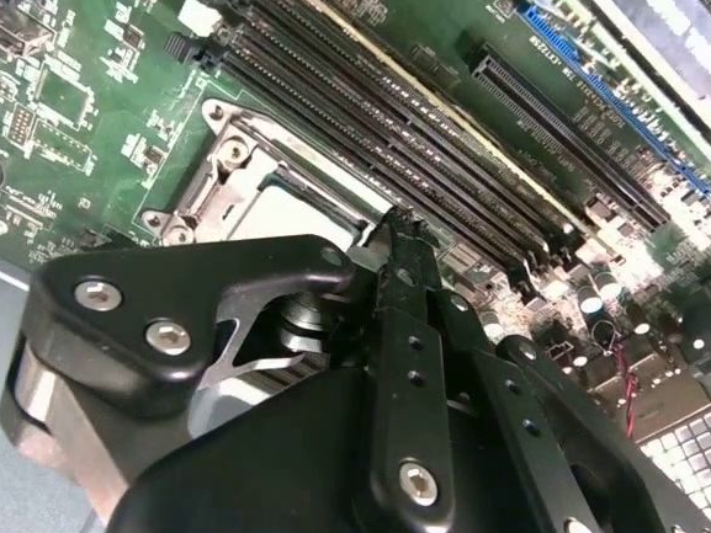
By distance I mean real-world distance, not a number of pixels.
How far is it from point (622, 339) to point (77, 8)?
9.50 inches

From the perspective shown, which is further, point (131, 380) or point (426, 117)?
point (426, 117)

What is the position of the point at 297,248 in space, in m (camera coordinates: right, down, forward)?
(-0.013, -0.004, 0.107)

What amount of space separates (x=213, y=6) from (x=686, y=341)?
21.9cm

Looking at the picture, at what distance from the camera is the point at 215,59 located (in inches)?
5.77

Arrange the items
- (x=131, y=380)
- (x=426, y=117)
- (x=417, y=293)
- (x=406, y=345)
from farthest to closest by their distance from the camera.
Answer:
(x=426, y=117) > (x=417, y=293) > (x=406, y=345) > (x=131, y=380)

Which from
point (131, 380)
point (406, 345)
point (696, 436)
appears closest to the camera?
point (131, 380)

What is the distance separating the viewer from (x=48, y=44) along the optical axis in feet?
0.53

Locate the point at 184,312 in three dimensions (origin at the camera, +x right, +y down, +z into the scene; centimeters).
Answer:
(-2.6, 0.7, 7.6)

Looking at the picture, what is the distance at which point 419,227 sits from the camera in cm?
15.2

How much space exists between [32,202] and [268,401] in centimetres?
17.6

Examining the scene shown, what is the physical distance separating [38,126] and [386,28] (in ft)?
0.42

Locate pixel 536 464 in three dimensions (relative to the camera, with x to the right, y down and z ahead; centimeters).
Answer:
(2.7, 3.0, 7.2)

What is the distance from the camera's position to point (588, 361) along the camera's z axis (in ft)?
0.73

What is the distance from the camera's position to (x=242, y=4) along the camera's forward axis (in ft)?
0.46

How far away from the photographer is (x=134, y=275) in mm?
78

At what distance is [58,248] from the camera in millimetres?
211

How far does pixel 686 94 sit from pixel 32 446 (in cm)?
12.8

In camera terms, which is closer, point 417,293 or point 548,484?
point 548,484

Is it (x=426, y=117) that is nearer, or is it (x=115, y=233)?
(x=426, y=117)

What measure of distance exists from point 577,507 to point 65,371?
7.4 cm

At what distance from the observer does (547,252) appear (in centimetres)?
18.2

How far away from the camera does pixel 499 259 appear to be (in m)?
0.19
